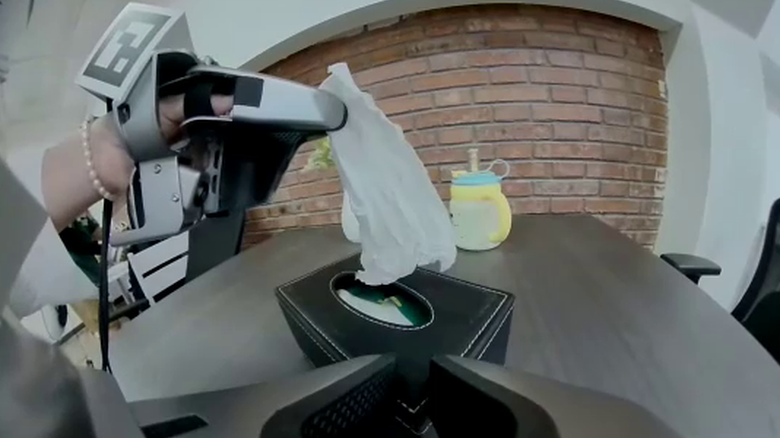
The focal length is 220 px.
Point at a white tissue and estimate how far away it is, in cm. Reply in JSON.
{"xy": [386, 196], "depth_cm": 15.1}
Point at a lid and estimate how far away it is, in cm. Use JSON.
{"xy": [475, 178], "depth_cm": 42.4}
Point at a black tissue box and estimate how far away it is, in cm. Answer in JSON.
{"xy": [468, 307], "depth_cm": 16.0}
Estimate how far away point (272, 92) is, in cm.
10.3
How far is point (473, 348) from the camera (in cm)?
12.9
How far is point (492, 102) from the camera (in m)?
0.578
